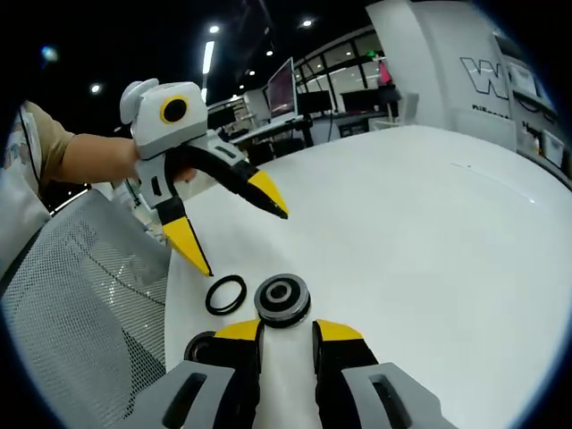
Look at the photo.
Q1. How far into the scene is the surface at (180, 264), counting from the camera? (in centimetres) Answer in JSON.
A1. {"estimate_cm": 23.1}

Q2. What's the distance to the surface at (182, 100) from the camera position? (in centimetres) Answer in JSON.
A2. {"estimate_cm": 12.1}

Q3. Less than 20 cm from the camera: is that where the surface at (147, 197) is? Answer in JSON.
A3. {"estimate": true}

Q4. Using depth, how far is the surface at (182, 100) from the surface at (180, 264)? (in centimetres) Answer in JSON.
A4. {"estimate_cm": 20.8}

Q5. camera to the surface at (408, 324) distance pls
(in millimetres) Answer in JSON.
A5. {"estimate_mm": 100}

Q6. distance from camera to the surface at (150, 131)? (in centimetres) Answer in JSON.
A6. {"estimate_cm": 11.6}

